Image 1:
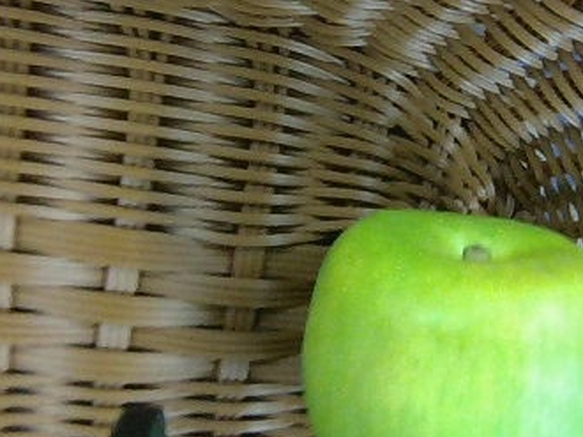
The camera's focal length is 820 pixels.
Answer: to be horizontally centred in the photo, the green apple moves left.
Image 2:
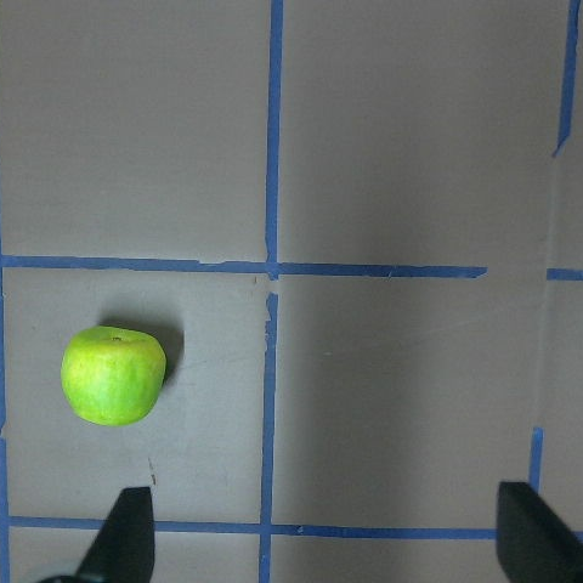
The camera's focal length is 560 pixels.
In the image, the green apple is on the left.
